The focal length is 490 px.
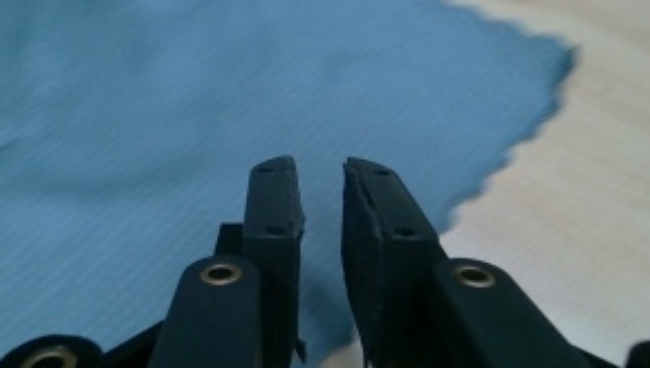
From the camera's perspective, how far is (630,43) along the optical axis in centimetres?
17.5

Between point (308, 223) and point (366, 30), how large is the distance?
82mm

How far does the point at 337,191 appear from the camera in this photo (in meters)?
0.13

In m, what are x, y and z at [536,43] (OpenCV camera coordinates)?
(0.071, -0.047, 0.172)

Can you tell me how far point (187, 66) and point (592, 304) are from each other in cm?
13.3

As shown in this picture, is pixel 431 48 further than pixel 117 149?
Yes

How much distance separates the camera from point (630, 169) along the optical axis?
149 mm

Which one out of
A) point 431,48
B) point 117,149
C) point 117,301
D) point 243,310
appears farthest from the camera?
point 431,48

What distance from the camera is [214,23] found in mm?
164

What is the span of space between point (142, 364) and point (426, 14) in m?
0.15

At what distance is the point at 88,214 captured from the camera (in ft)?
0.41

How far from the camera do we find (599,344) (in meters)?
0.12

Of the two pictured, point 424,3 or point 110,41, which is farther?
point 424,3

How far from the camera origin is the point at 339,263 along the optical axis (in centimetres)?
11.5

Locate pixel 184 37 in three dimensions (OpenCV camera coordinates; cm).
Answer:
(-4.7, -4.9, 16.0)

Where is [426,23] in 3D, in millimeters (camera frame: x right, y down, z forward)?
(35, -56, 172)

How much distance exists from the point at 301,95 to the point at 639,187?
10.1 cm

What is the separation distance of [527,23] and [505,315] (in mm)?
141

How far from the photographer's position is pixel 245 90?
151 mm

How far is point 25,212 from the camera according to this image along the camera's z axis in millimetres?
125

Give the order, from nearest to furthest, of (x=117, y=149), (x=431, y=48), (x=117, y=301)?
(x=117, y=301), (x=117, y=149), (x=431, y=48)

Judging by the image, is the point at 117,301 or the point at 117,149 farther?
the point at 117,149

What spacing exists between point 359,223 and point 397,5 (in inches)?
4.43
